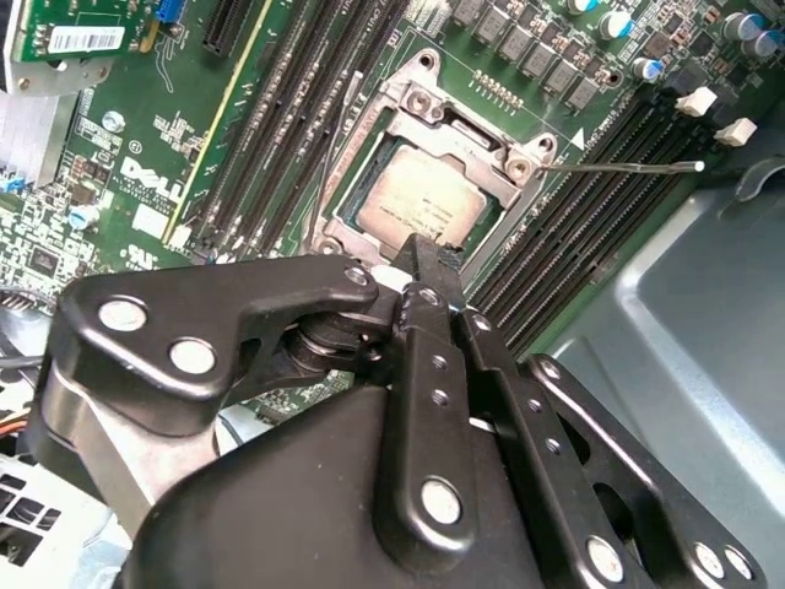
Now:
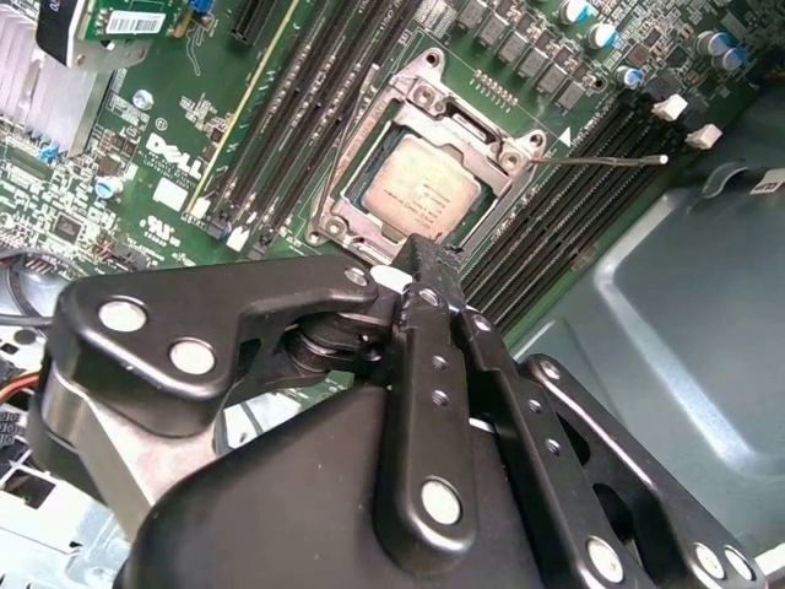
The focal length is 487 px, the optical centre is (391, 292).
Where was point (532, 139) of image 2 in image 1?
[541, 143]
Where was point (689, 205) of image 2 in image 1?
[720, 208]
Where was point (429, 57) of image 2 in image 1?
[423, 59]
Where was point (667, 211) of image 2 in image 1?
[695, 215]
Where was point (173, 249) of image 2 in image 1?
hidden
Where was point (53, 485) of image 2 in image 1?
[40, 537]
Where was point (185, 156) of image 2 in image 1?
[163, 180]
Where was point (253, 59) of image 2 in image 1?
[229, 71]
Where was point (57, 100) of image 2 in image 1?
[18, 126]
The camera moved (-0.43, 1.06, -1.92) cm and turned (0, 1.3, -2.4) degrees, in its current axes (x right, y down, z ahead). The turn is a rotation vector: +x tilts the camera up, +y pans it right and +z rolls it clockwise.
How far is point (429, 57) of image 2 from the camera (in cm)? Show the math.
Same point in image 1: (423, 59)
Lens distortion: small
Corrected for the turn = (423, 59) rotated by (0, -1.3, 2.4) degrees = (422, 61)
Parallax in x = 422 - 429 = -7 px, too small to triangulate
Estimated depth: about 19.6 cm
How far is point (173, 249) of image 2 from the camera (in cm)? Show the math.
Same point in image 1: hidden, so can't triangulate
Estimated depth: about 24.0 cm
